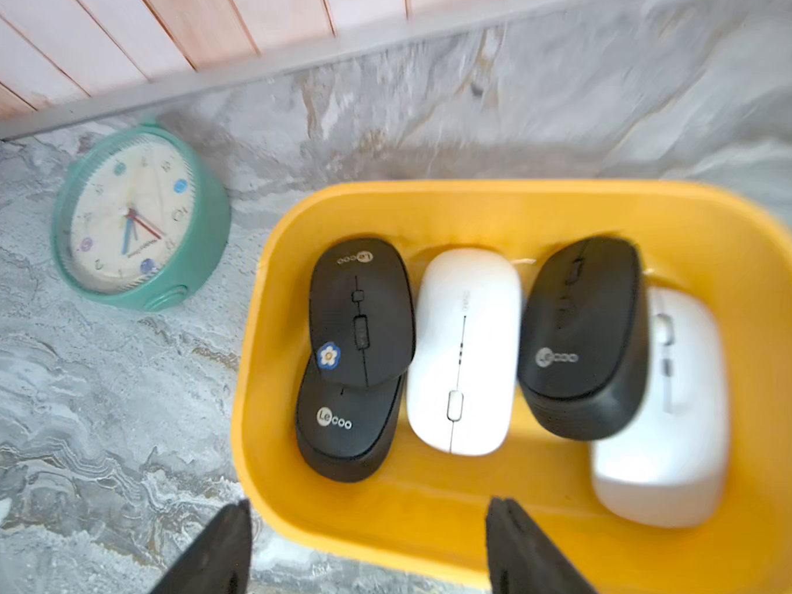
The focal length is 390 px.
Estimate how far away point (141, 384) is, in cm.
28.1
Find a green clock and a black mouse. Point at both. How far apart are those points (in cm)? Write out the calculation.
Green clock: pixel (143, 210), depth ~ 27.6 cm
Black mouse: pixel (585, 320), depth ~ 18.2 cm
Offset in the image plane ~ 26.8 cm
Depth offset = 27.6 - 18.2 = 9.4 cm
Total distance = sqrt(offset in the image plane**2 + depth offset**2) = sqrt(26.8**2 + 9.4**2) = 28.4 cm
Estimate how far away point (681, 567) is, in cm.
16.3
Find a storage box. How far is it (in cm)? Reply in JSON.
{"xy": [745, 572], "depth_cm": 15.0}
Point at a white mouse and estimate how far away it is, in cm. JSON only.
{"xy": [461, 373], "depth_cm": 20.1}
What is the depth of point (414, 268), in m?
0.247
